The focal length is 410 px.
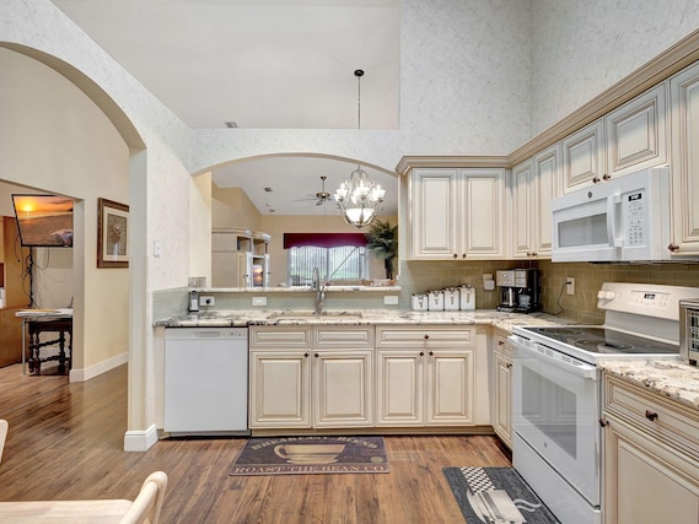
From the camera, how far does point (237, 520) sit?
2.04m

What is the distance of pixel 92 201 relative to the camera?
478 centimetres

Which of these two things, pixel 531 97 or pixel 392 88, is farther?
pixel 392 88

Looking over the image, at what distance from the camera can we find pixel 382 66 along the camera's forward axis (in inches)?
159

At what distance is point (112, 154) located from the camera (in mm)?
5190

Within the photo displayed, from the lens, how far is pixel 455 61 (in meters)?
3.52

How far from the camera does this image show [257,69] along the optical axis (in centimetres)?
406

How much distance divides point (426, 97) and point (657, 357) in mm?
2664

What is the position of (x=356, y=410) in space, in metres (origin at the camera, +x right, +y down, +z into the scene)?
(0.05, 1.07, 2.93)

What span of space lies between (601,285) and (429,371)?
1268mm

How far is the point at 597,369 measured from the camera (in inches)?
66.7

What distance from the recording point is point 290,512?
210 centimetres

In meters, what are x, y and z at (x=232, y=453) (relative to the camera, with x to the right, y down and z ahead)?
(-0.79, 1.29, 2.73)

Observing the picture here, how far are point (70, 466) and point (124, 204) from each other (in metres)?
3.76

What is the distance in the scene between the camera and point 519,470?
2405mm

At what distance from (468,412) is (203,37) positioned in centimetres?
377

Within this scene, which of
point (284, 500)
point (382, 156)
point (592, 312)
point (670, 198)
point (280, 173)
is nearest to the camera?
point (670, 198)

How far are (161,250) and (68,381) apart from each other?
267 cm

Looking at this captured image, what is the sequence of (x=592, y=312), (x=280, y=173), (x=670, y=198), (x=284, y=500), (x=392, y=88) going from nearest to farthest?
(x=670, y=198), (x=284, y=500), (x=592, y=312), (x=392, y=88), (x=280, y=173)

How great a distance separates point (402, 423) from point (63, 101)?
4750mm

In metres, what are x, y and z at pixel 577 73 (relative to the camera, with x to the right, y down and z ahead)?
(1.62, -1.34, 2.87)

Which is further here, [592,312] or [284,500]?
[592,312]

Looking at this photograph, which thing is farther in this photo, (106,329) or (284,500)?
(106,329)
